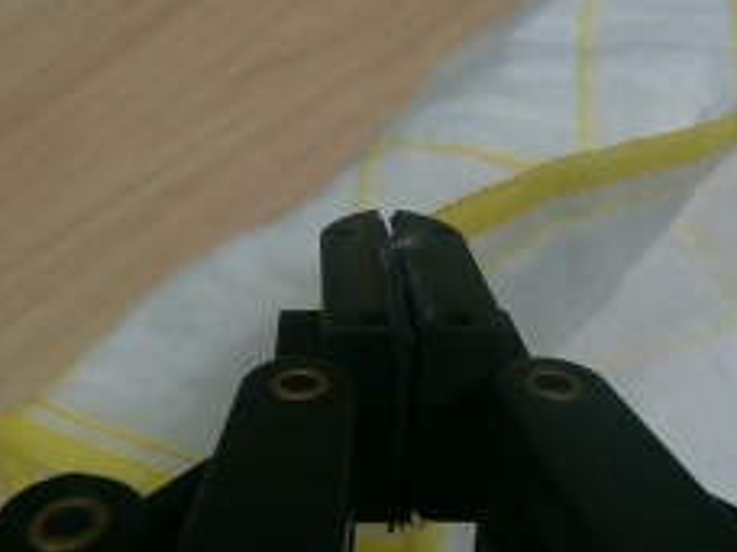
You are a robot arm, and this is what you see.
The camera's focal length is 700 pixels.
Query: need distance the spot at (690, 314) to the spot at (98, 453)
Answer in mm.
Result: approximately 139 mm
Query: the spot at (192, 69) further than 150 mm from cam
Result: yes
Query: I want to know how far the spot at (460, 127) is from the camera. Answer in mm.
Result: approximately 195 mm
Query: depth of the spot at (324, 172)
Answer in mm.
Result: approximately 193 mm
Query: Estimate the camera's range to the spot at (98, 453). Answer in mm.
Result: approximately 157 mm
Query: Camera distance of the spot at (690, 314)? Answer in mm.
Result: approximately 167 mm
